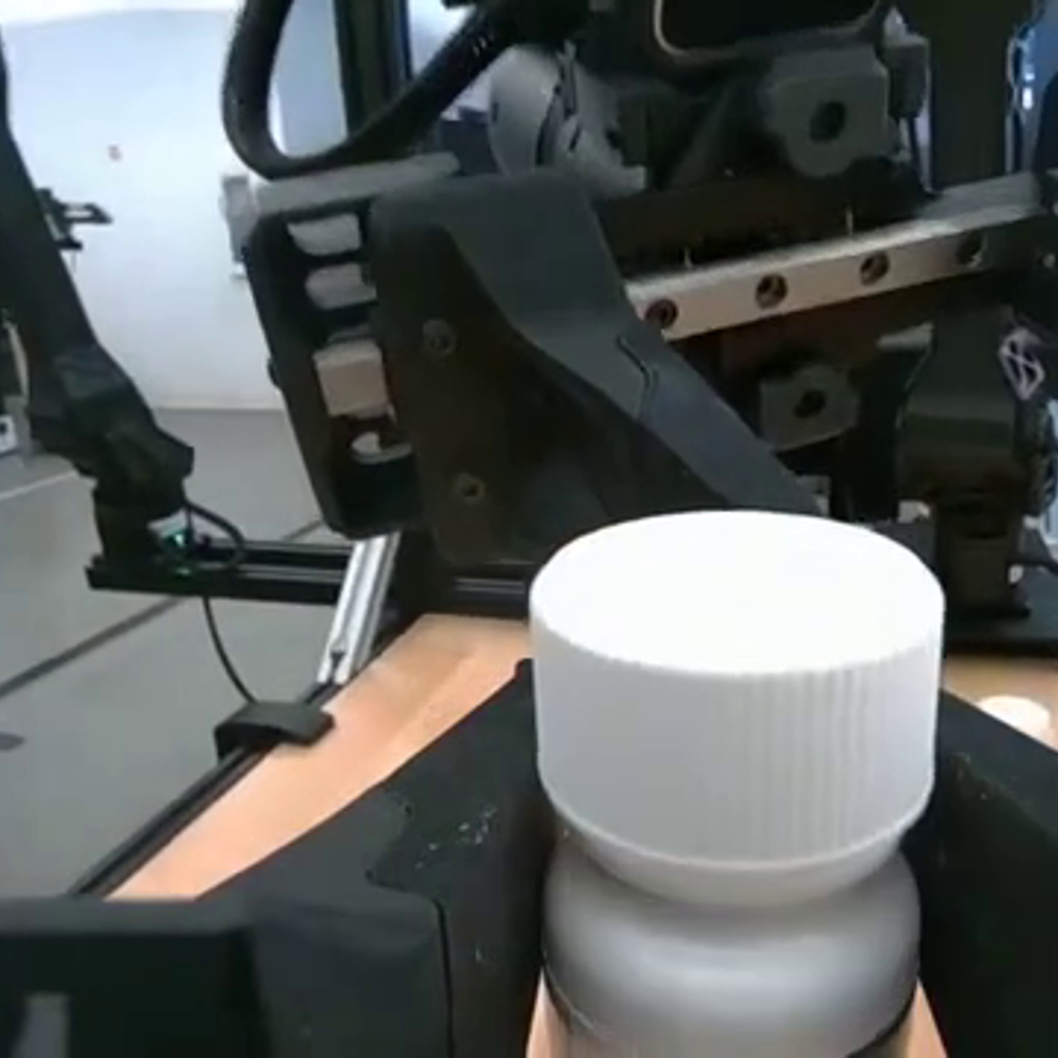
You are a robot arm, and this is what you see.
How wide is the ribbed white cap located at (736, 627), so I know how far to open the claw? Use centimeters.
3.1 cm
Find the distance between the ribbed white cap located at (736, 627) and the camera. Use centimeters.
7.2 cm
